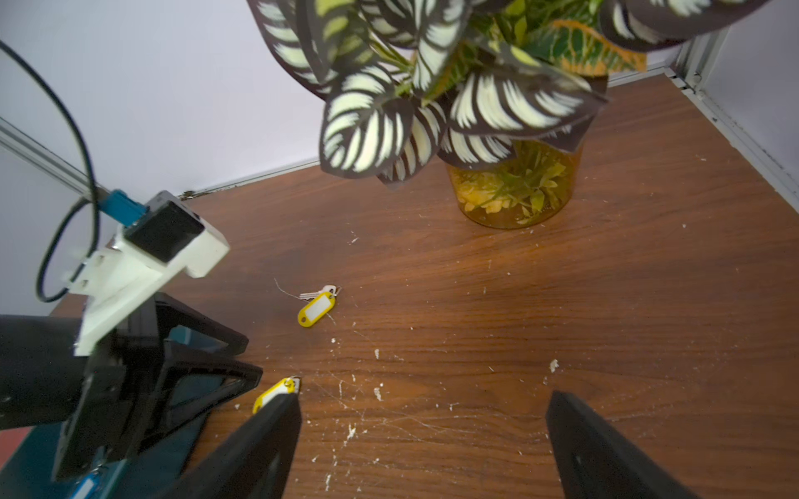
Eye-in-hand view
The forward offset of the yellow tag at (314, 310) from the gripper's fingertips along the approach axis is 21.2cm.
Only counting the approach direction, the potted plant is forward of the fingertip plane by 7.6cm.
Relative to the gripper's fingertips, the amber translucent pot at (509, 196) is positioned 9.2cm right, 0.6cm up and 22.1cm forward.
The arm's lateral step to align the jaws with the yellow tag at (314, 310) is 12.7cm left.
In this image, the potted plant sits on the gripper's right.
In this camera frame, the fingers aim at the potted plant once they move up.
